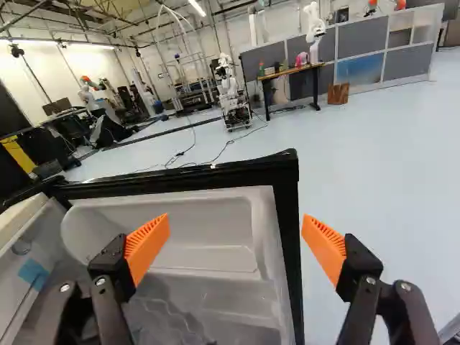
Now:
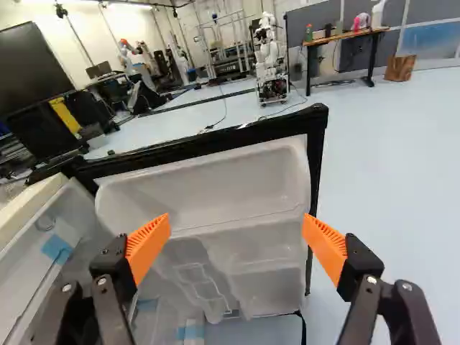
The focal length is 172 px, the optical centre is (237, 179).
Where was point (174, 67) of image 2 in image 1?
[139, 101]
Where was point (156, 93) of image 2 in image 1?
[121, 126]
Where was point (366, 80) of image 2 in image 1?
[314, 105]
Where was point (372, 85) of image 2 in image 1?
[319, 109]
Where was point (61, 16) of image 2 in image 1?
[16, 56]
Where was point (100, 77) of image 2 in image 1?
[59, 114]
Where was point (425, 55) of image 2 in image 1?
[356, 82]
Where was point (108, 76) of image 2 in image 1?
[67, 112]
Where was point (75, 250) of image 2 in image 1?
[50, 276]
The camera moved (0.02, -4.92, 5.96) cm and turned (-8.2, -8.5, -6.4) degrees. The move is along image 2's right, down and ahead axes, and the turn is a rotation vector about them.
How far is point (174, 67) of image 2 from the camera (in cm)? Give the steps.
Match in image 1: (139, 101)
Lens distortion: small
With the camera's turn undone = (139, 101) rotated by (8.2, 8.5, 6.4) degrees = (175, 66)
Parallax in x = 175 - 174 = 1 px, too small to triangulate
Depth: about 772.5 cm
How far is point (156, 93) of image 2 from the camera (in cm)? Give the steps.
Match in image 1: (121, 126)
Lens distortion: small
With the camera's turn undone = (121, 126) rotated by (8.2, 8.5, 6.4) degrees = (157, 92)
Parallax in x = 157 - 156 = 1 px, too small to triangulate
Depth: about 476.5 cm
